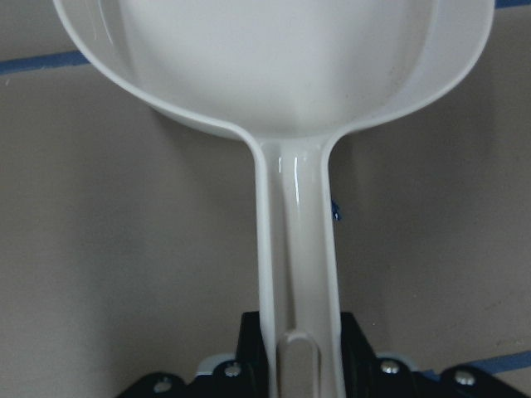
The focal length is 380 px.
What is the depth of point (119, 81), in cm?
16.2
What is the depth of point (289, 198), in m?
0.158
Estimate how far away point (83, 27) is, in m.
0.183
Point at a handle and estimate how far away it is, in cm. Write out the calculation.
Pixel: (299, 298)
Opposite edges: (259, 271), (335, 267)
Apparent size = √((335 − 259)² + (271 − 267)²) = 76 px
Real size ≈ 2.9 cm
Depth = focal length × real size / apparent size = 380 × 2.9 / 76 = 14.5 cm
